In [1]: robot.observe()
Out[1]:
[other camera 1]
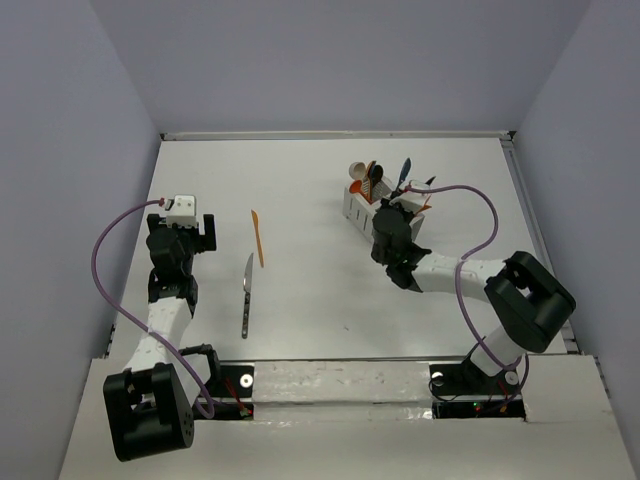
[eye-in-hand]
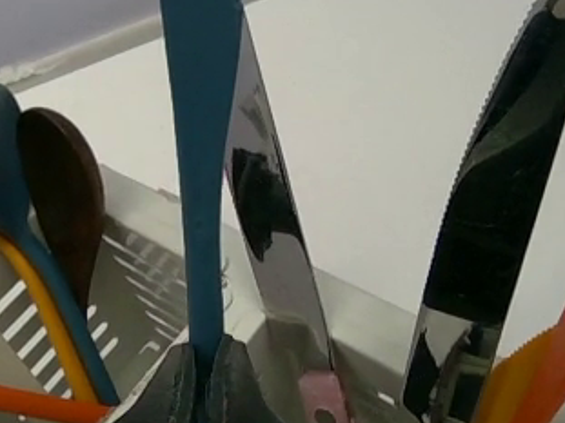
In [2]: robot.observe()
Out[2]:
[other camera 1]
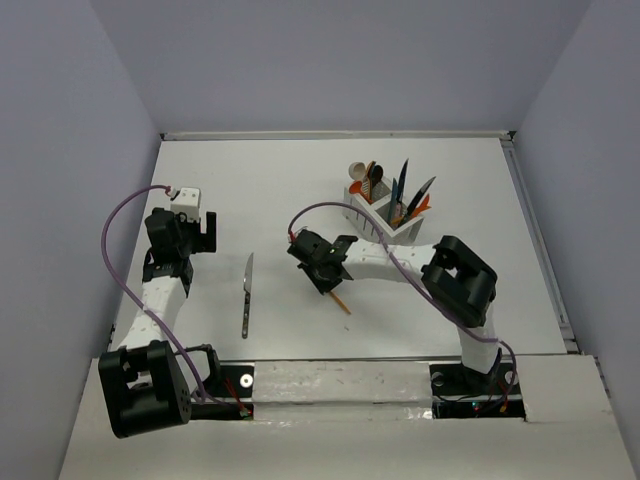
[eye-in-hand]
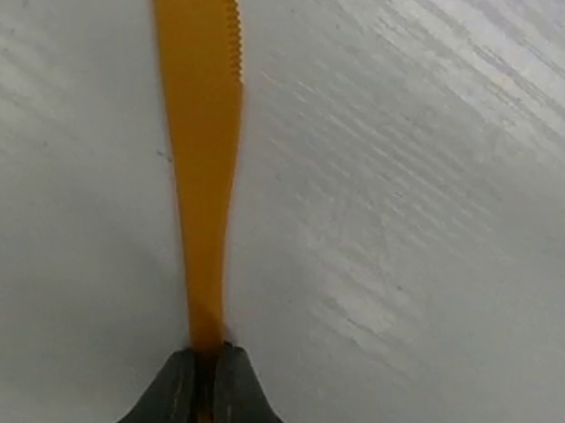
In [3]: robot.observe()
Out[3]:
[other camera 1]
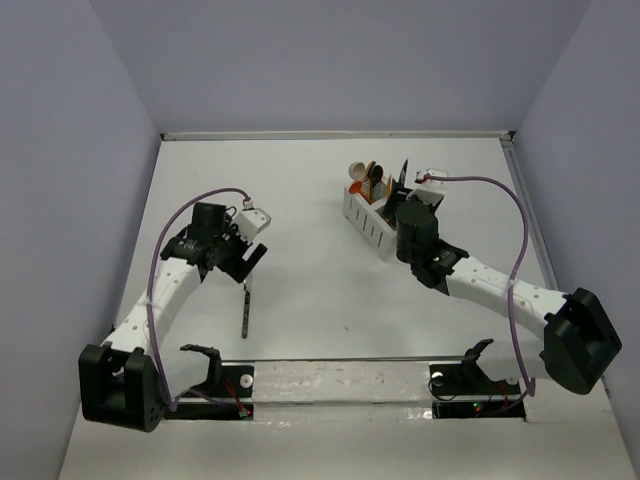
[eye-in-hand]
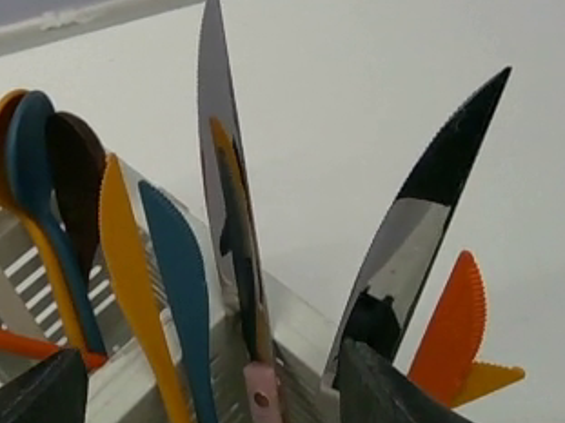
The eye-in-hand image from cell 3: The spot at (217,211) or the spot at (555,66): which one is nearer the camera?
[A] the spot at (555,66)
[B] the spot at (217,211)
B
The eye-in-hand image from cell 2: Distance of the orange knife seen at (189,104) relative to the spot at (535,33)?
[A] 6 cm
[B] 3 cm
A
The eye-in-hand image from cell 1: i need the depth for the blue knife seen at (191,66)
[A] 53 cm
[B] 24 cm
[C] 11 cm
C
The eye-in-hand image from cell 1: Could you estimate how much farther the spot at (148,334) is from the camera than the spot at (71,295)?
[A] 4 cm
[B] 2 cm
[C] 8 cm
A
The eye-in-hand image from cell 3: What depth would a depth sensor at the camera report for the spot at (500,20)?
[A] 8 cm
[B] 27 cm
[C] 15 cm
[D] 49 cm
D
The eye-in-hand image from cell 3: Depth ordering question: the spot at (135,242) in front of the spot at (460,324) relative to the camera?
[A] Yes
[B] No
B
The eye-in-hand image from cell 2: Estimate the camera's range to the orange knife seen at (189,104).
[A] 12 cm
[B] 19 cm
A
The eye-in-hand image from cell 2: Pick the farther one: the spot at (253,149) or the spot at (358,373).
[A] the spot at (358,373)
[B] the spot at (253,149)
A
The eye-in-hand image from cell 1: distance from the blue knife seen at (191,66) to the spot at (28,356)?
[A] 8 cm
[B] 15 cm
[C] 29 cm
B
